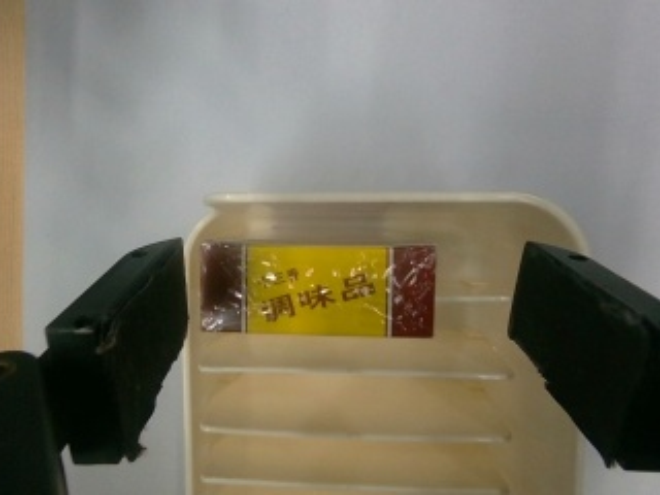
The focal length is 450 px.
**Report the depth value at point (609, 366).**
0.076 m

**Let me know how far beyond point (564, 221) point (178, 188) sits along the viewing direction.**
0.095 m

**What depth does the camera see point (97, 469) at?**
0.250 m

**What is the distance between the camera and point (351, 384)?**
0.200 m

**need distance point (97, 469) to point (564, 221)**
0.270 m

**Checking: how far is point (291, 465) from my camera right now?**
0.186 m

